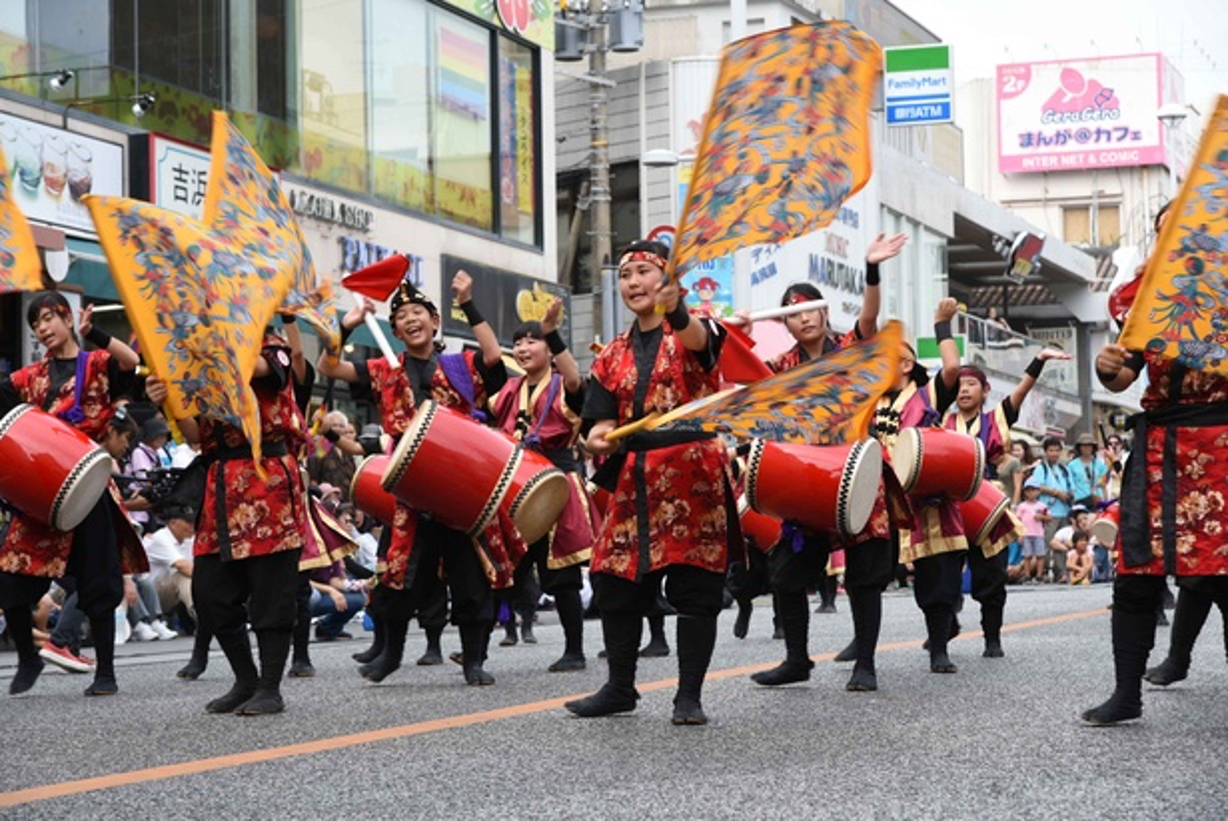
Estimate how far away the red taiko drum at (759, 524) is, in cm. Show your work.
Edges: (737, 501), (781, 533)
True size ≈ 31.1 cm
Size in the image = sqrt((781 - 737)^2 + (533 - 501)^2) = 54 px
Focal length ≈ 2030 px
Depth = focal length * true size / size in the image = 2030 * 31.1 / 54 = 1169.1 cm
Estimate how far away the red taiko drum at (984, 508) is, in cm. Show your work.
Edges: (983, 480), (995, 544)
True size ≈ 30.5 cm
Size in the image = sqrt((995 - 983)^2 + (544 - 480)^2) = 65 px
Depth = focal length * true size / size in the image = 2030 * 30.5 / 65 = 952.5 cm
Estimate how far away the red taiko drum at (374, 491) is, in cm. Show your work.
Edges: (371, 455), (381, 524)
True size ≈ 31.7 cm
Size in the image = sqrt((381 - 371)^2 + (524 - 455)^2) = 70 px
Depth = focal length * true size / size in the image = 2030 * 31.7 / 70 = 919.3 cm
